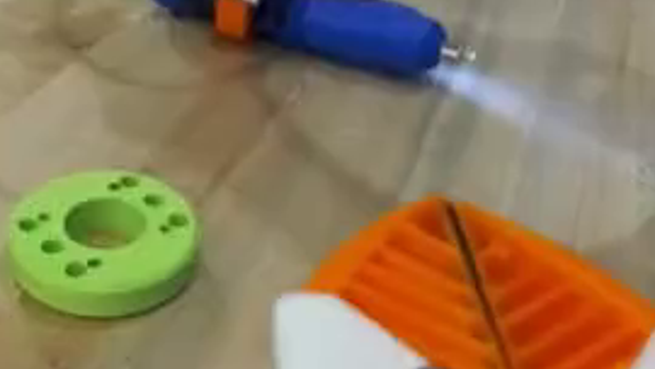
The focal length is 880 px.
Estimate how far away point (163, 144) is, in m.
0.50
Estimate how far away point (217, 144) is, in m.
0.51
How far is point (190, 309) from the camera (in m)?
0.40
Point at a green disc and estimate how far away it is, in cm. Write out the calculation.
Position in the image: (105, 224)
Edges: (8, 243), (197, 243)
Span in the image = 197 − 8 = 189 px
Actual span ≈ 8.5 cm
Depth = focal length × actual span ÷ span in the image = 880 × 8.5 ÷ 189 = 39.6 cm
